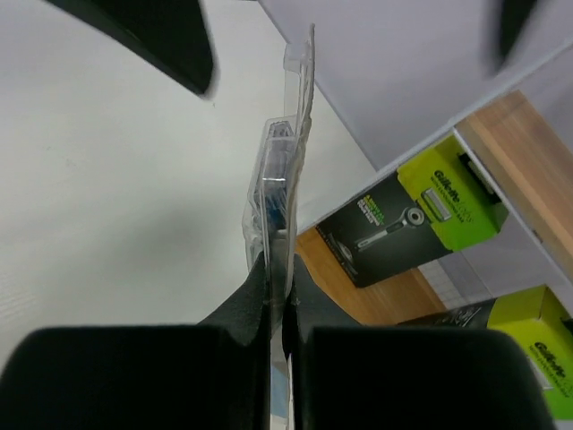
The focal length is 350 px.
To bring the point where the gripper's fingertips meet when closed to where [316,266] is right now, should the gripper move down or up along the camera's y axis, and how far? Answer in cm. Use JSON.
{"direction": "down", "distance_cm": 4.0}

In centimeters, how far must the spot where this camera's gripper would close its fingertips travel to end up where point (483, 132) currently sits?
18.7

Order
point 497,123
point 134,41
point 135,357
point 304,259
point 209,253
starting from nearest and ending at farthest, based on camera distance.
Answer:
1. point 135,357
2. point 134,41
3. point 497,123
4. point 209,253
5. point 304,259

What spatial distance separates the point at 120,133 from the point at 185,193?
94mm

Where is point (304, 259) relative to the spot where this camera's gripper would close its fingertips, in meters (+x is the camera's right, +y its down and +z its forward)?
(0.025, 0.031, 0.264)

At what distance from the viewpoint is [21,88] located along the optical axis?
1.102 ft

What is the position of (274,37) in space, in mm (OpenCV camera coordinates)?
(-18, -312, 609)

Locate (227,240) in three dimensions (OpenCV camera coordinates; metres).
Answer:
(-0.063, 0.027, 0.385)

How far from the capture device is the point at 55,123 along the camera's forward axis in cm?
33.9

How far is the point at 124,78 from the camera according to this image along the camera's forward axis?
0.405 meters

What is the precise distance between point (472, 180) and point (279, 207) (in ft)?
0.862

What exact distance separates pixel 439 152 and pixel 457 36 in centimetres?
26.5

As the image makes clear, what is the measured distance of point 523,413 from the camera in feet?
0.096

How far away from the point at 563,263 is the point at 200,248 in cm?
30.3

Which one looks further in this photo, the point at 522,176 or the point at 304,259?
the point at 304,259

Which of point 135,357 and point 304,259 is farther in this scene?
point 304,259

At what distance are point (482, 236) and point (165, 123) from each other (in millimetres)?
355

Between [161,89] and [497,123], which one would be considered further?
[161,89]

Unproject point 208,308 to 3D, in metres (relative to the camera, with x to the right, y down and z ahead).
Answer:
(-0.075, 0.090, 0.341)

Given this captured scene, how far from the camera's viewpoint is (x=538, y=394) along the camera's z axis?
1.20 inches

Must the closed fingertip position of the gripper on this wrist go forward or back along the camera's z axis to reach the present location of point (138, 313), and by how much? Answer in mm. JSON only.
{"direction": "forward", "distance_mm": 157}

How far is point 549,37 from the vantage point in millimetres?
410

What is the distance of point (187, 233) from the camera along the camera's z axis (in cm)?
36.4

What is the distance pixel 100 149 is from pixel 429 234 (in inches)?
13.38

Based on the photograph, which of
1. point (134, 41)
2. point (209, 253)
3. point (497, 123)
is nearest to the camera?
point (134, 41)

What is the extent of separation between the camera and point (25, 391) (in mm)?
30

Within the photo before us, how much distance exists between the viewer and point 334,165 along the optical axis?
0.541 metres
